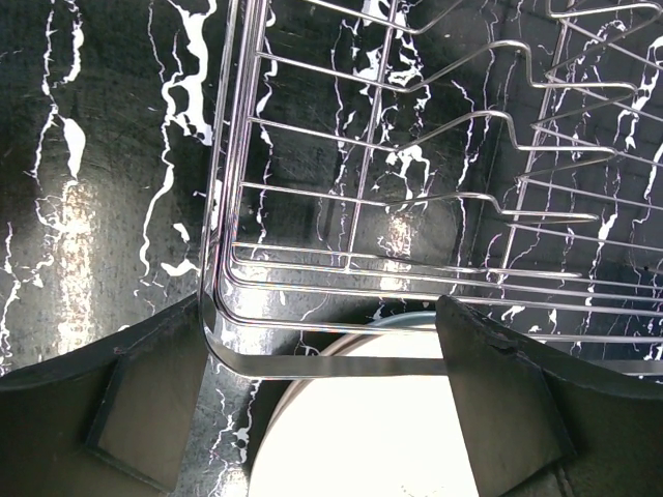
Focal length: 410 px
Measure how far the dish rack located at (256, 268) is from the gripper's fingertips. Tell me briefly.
Estimated at 97 millimeters.
